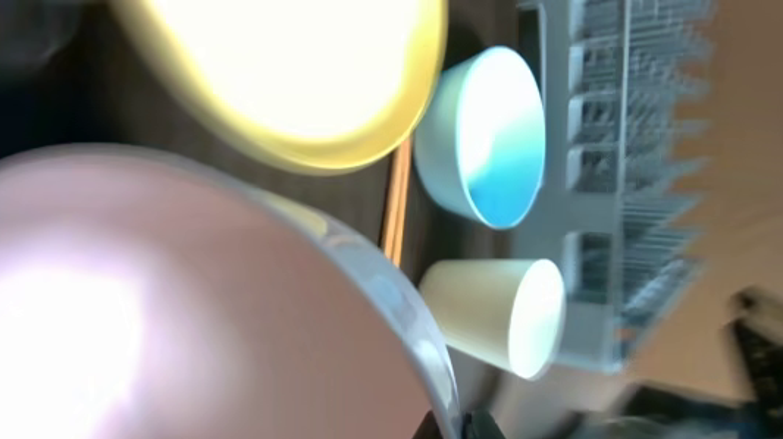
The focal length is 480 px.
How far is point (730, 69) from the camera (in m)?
0.807
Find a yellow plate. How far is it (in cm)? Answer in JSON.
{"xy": [303, 75], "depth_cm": 23.9}
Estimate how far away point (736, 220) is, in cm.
84.9
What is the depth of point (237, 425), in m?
0.145
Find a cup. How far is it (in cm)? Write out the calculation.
Position in the image: (495, 298)
Endpoints: (492, 260), (492, 364)
Apparent size = 364 − 260 = 104 px
Actual size ≈ 6.6 cm
Distance = focal length × actual size ÷ apparent size = 480 × 6.6 ÷ 104 = 30.5 cm
